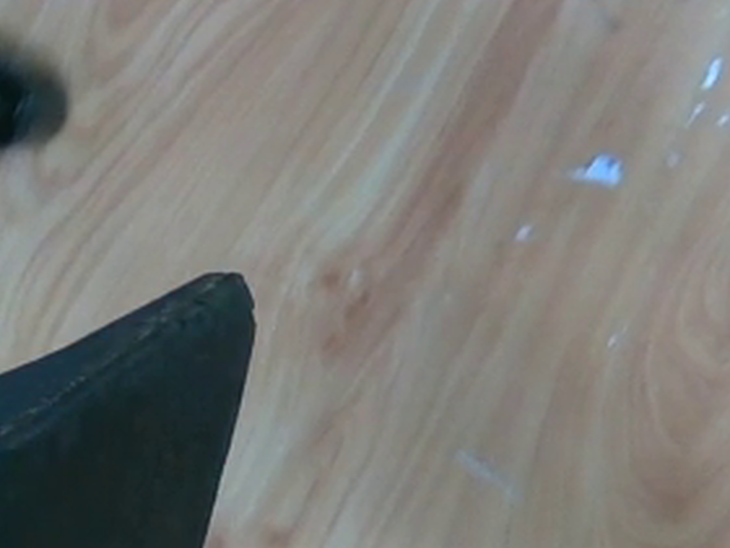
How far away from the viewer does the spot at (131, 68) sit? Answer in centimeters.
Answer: ~32.0 cm
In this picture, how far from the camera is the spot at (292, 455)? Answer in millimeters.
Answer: ~314 mm
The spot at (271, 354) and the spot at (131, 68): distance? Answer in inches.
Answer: ~3.8 in
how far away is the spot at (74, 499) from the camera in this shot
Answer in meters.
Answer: ~0.105 m
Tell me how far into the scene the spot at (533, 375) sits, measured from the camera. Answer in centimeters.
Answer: ~29.3 cm
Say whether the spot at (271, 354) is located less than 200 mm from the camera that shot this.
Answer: no
